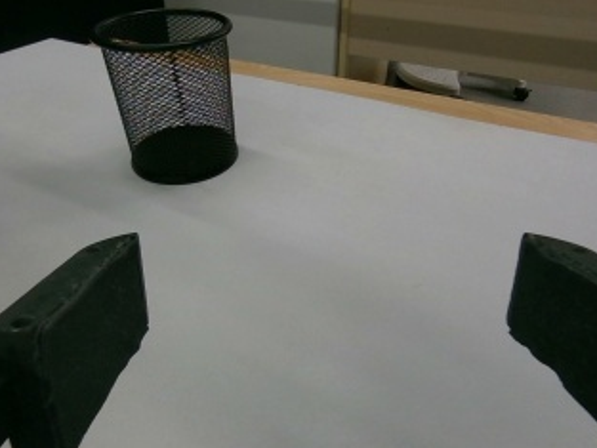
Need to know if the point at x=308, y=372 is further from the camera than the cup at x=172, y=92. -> no
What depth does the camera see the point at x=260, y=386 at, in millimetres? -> about 178 millimetres
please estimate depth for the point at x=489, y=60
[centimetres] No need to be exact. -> about 129 centimetres
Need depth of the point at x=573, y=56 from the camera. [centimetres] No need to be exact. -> about 118 centimetres
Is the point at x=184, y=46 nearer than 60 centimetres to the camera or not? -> yes
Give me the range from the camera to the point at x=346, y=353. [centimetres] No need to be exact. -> about 19 centimetres
